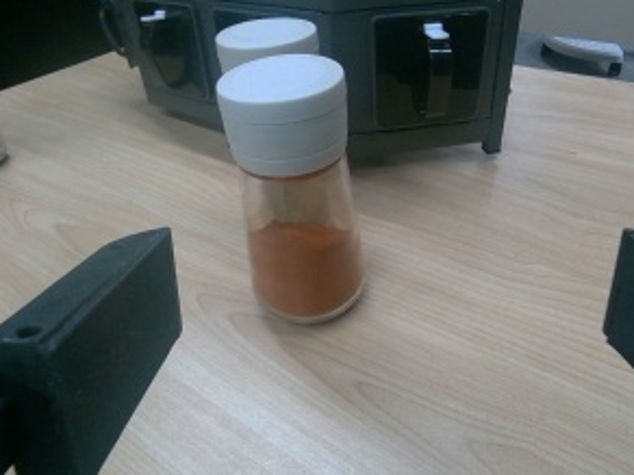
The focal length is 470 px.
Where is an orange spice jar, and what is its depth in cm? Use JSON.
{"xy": [283, 90], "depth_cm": 21.5}
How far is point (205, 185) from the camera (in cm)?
43.6
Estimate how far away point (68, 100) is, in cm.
62.0
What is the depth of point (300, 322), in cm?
28.8
